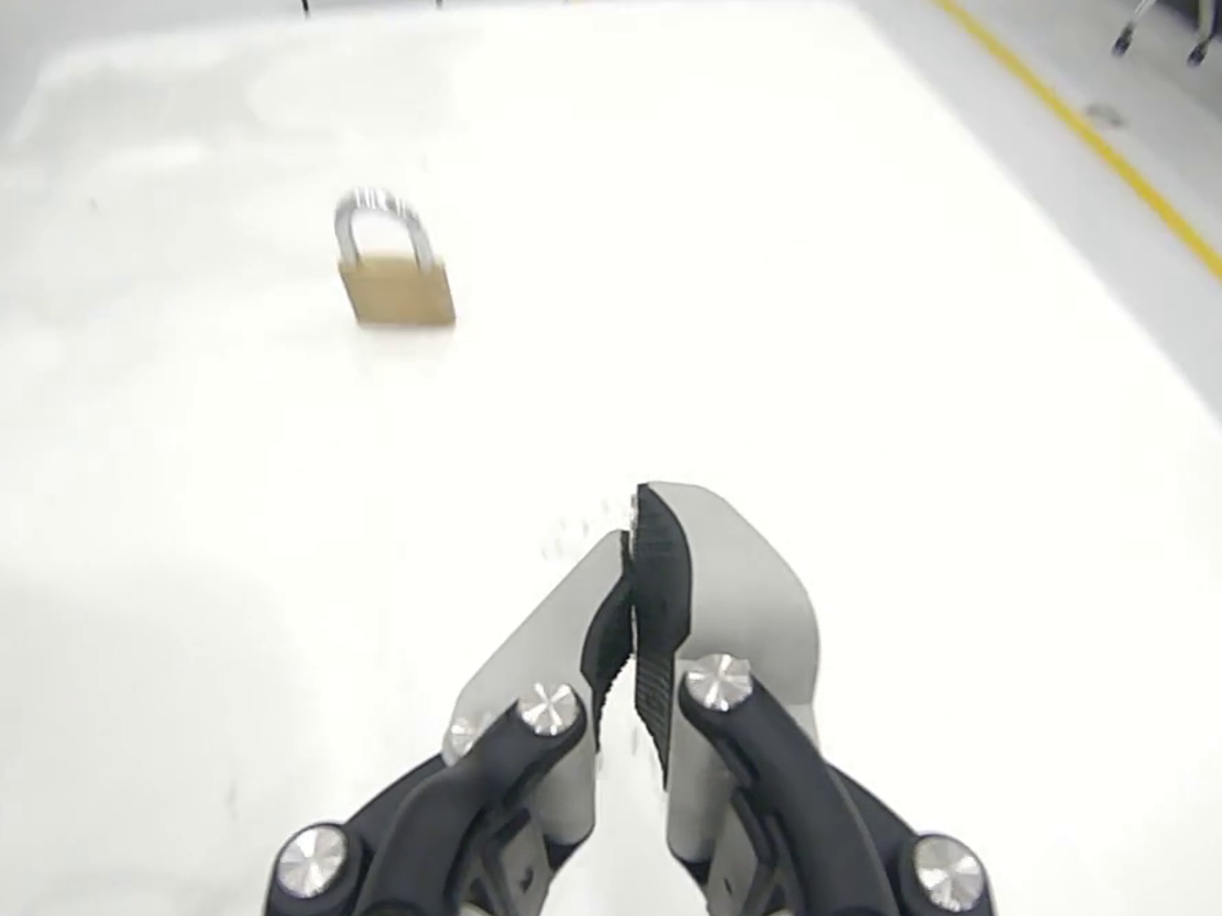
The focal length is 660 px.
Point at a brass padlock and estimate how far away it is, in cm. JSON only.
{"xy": [389, 286], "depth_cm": 28.2}
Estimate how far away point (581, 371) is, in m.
0.284
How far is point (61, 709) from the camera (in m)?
0.207
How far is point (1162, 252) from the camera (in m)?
1.596
